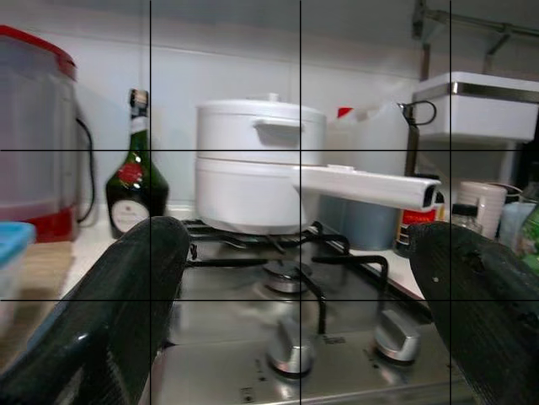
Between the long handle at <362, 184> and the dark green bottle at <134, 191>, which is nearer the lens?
the long handle
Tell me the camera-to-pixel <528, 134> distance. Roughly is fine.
67 cm
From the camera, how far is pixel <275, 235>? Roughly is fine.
46 cm
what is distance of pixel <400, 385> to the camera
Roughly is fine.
22 cm
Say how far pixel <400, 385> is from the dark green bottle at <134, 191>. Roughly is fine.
44 cm
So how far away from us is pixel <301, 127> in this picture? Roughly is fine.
43 cm
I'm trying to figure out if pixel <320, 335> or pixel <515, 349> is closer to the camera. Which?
pixel <515, 349>
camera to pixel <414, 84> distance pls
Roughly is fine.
75 cm
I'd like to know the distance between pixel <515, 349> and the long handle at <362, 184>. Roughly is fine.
33 cm
